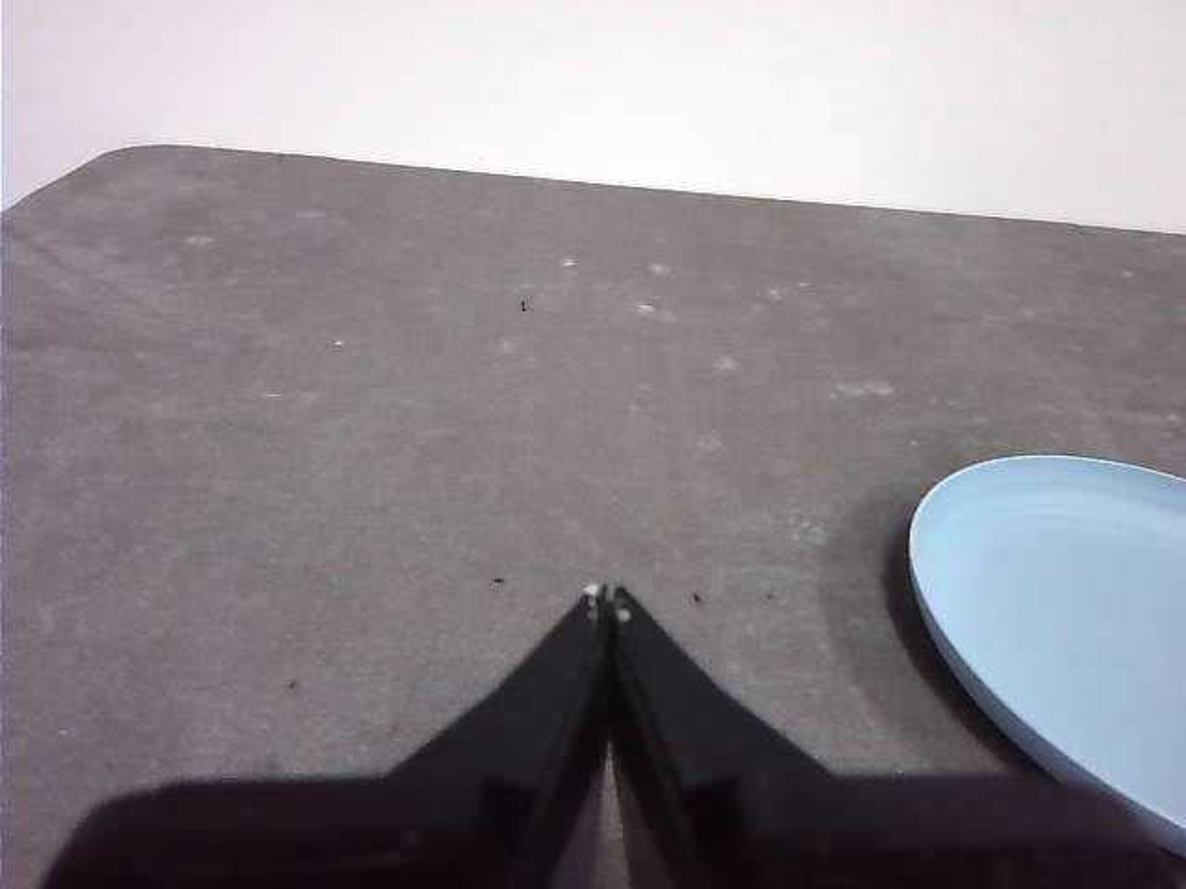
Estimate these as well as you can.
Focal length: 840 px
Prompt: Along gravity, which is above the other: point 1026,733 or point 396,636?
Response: Point 1026,733

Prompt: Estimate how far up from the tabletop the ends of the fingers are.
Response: 11.6 cm

